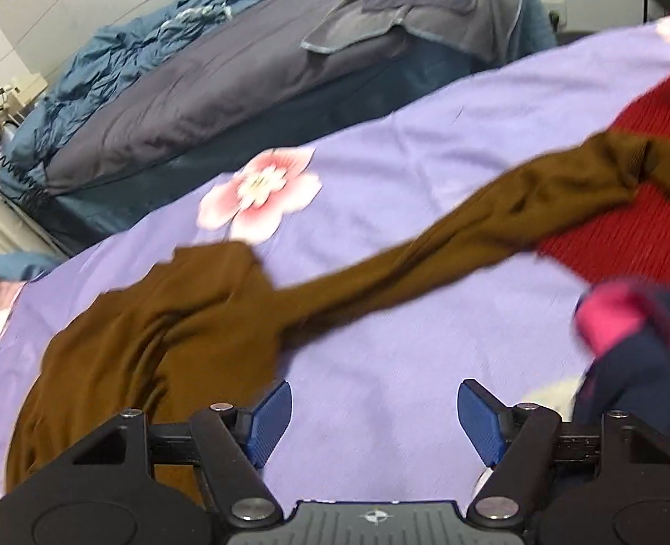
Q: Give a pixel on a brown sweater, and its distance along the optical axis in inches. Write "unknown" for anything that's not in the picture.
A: (151, 328), 14.9 inches
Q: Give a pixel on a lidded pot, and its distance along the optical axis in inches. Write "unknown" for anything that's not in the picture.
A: unknown
